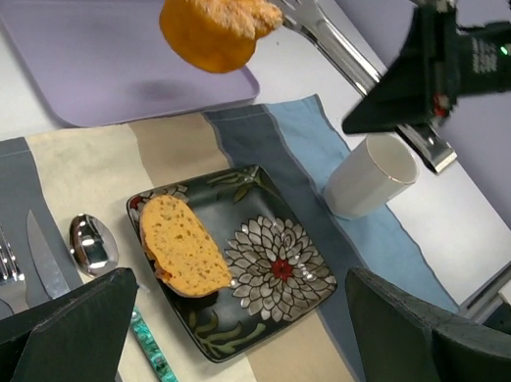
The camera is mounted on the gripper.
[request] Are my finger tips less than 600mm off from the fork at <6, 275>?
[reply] yes
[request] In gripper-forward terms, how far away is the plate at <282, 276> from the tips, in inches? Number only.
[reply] 6.2
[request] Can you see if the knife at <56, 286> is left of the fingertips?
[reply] yes
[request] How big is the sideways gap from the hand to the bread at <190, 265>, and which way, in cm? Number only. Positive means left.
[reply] 5.3
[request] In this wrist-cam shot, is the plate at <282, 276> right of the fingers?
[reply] yes
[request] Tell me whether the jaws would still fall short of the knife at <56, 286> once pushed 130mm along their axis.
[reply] no
